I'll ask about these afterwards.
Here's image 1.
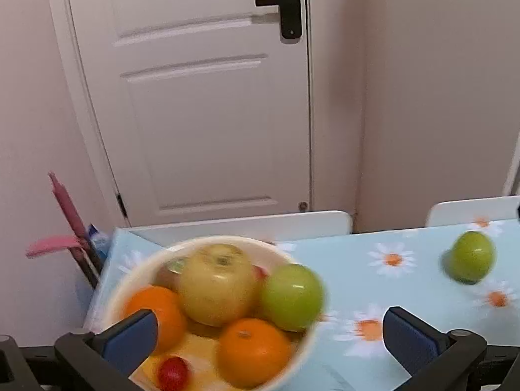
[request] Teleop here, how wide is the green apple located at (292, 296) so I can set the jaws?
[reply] 5.3 centimeters.
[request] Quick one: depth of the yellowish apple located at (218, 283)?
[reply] 28.7 centimeters.
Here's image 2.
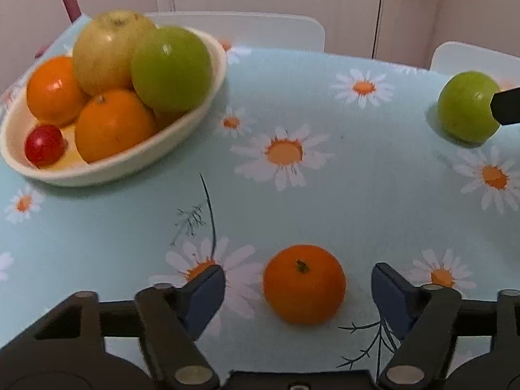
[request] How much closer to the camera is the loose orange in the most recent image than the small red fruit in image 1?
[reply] 12.0 centimeters.
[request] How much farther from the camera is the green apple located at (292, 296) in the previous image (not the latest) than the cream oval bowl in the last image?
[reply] 7.5 centimeters.
